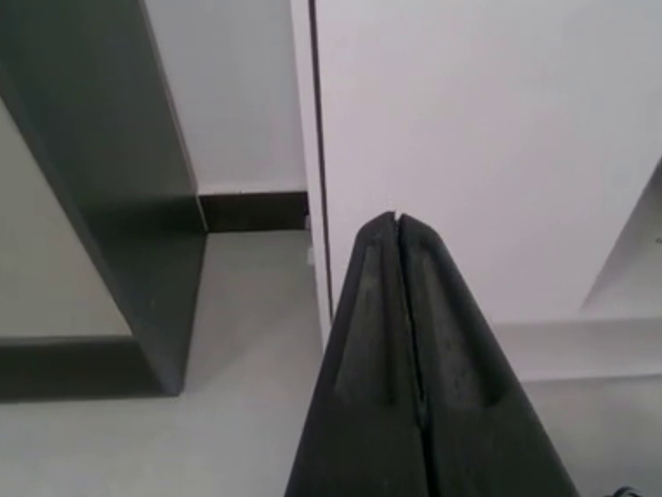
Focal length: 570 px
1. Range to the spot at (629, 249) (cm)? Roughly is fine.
Somewhere near 60cm.
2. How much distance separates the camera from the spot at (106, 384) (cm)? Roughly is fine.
Close to 64cm.
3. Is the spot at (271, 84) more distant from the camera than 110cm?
no
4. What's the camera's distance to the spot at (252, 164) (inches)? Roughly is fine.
Approximately 29in.
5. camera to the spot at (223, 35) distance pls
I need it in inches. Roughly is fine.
23in, roughly.
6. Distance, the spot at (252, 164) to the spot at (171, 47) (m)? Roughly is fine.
Roughly 0.18m.
